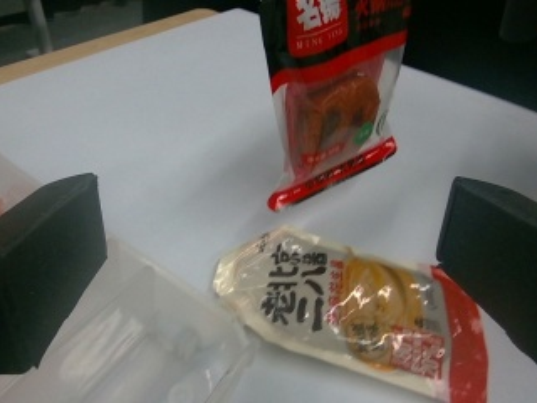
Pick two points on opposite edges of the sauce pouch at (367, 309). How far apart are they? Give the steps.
Physical size: about 16.2 cm
Edge pixels: (221, 261), (485, 349)
Size in pixels = sqrt((485 - 221)^2 + (349 - 261)^2) = 278 px
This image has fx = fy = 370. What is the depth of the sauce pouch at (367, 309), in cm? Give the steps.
Depth = focal length * physical size / size in pixels = 370 * 16.2 / 278 = 21.6 cm
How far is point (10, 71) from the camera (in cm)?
42.5
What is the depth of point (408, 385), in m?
0.195
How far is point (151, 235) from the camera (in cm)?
25.4
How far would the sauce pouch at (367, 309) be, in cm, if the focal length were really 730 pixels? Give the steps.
Depth = focal length * physical size / size in pixels = 730 * 16.2 / 278 = 42.5 cm
